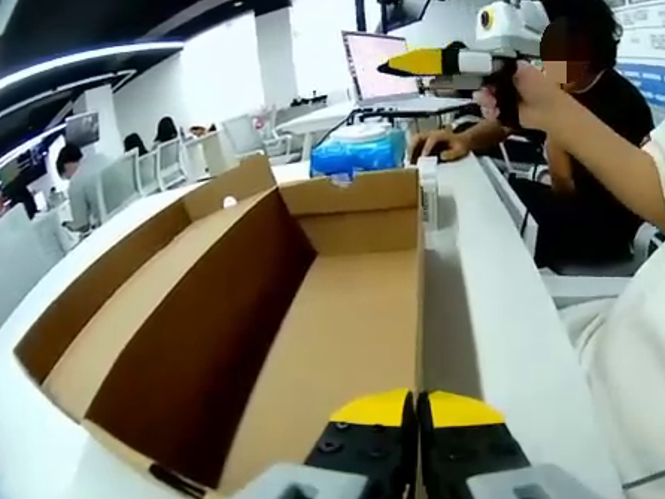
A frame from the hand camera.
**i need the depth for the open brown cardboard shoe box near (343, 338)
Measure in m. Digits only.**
0.240

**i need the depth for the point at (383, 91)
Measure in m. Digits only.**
0.866

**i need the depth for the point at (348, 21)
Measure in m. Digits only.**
3.808

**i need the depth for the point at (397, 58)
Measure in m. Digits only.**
0.260

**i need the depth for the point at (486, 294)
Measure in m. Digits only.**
0.248

